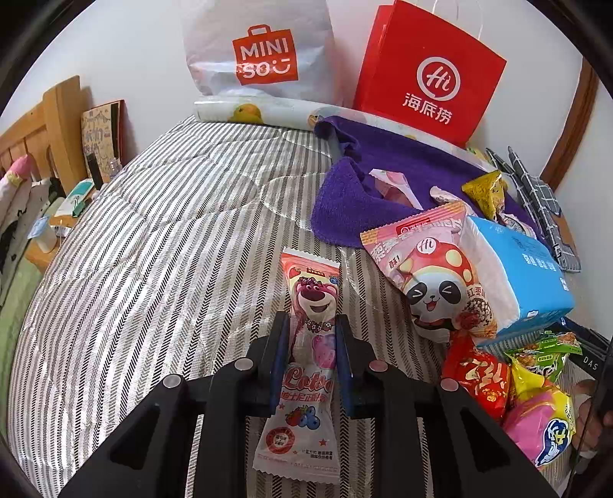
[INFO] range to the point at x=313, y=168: 0.245 metres
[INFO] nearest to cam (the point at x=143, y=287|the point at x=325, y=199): the point at x=143, y=287
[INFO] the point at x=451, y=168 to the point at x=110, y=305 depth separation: 0.220 metres
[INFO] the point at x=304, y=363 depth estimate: 0.103 metres
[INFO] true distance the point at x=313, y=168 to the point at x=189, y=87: 0.422 metres
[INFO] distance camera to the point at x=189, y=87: 0.371 metres
